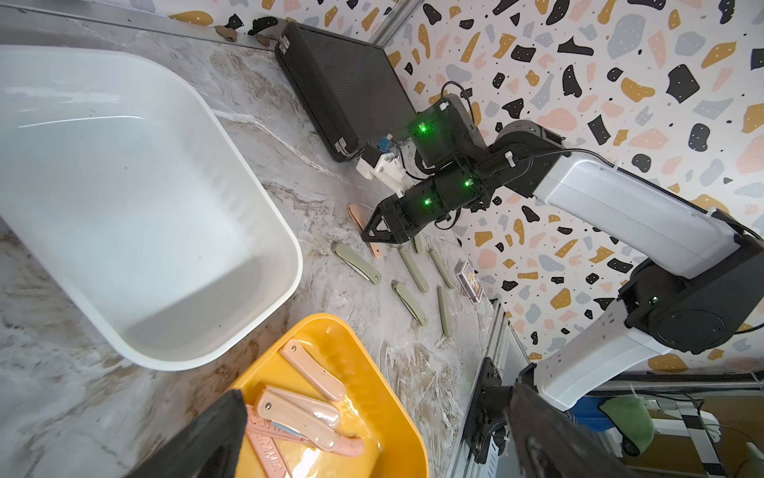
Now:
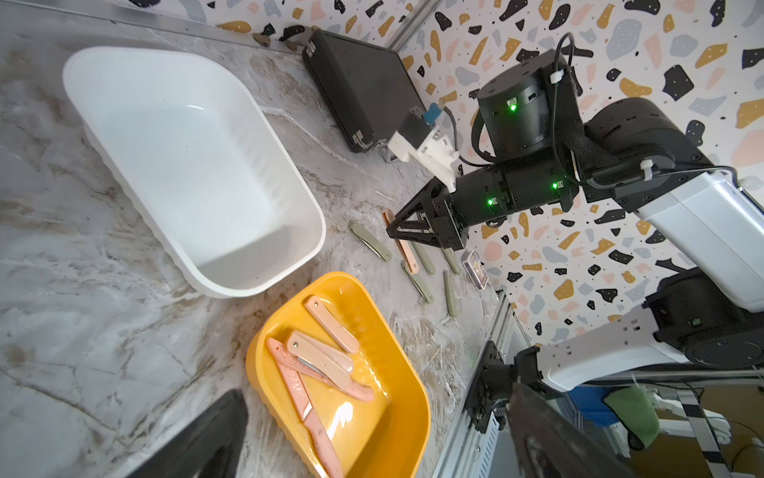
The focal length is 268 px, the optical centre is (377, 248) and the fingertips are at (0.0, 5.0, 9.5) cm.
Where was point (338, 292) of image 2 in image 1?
[322, 332]
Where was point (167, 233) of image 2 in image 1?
[80, 297]
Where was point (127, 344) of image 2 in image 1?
[34, 443]
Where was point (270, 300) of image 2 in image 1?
[237, 351]
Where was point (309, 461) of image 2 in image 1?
out of view
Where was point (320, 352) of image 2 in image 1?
[298, 409]
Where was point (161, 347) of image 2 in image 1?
[85, 438]
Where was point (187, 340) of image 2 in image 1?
[124, 421]
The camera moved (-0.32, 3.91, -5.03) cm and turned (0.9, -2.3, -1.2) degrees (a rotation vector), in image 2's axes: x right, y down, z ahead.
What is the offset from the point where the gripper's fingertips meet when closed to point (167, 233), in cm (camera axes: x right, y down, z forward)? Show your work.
In image 1: (80, 297)
Lens distortion: small
With the camera's turn undone = (80, 297) rotated by (-0.9, 2.3, 1.2) degrees = (101, 293)
Parallax in x = 101 - 167 = -66 px
Pixels from centre = 101 - 377 = -276 px
Depth = (focal length * move right - pixels from centre * move ahead) / parallax = (268 * (-0.32) - (-276) * (-5.03)) / (-66) = (-85.76 - 1388.28) / (-66) = -1474.04 / (-66) = 22.3 cm
Right of the camera = (x - centre x) * depth / focal length = (167 - 377) * 22.3 / 268 = -17.5 cm
Down from the camera = (y - centre y) * depth / focal length = (233 - 248) * 22.3 / 268 = -1.2 cm
Offset = (right, down, depth) - fingertips = (-17.5, -1.2, 22.3) - (0.0, 5.0, 9.5) = (-17.5, -6.2, 12.8) cm
Between the fingers? no
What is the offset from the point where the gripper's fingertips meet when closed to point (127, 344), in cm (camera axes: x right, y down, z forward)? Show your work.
In image 1: (34, 443)
Lens distortion: small
With the camera's turn undone = (34, 443) rotated by (-0.9, 2.3, 1.2) degrees = (54, 433)
Parallax in y = 433 - 344 = 89 px
Pixels from centre = 433 - 248 = 185 px
Depth = (focal length * move down - pixels from centre * move ahead) / parallax = (268 * 3.91 - 185 * (-5.03)) / 89 = (1047.88 - (-930.55)) / 89 = 1978.43 / 89 = 22.2 cm
Right of the camera: about -20.7 cm
Down from the camera: about 7.4 cm
Offset = (right, down, depth) - fingertips = (-20.7, 7.4, 22.2) - (0.0, 5.0, 9.5) = (-20.7, 2.4, 12.7) cm
Between the fingers? no
